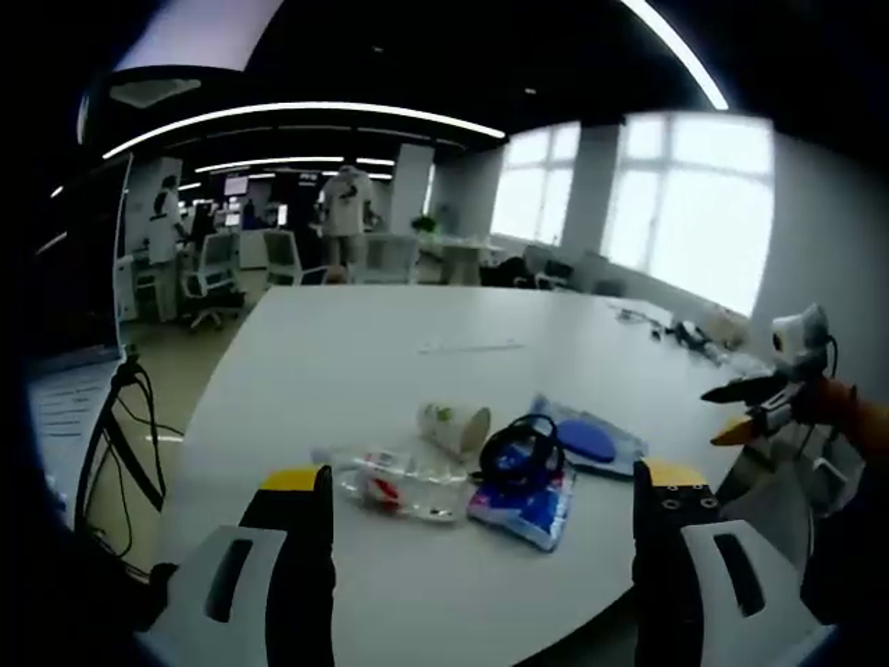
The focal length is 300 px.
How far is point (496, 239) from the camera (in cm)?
444.2
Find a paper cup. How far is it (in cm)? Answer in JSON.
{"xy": [459, 430], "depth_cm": 34.2}
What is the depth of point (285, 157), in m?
4.04
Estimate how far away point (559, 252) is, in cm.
335.2
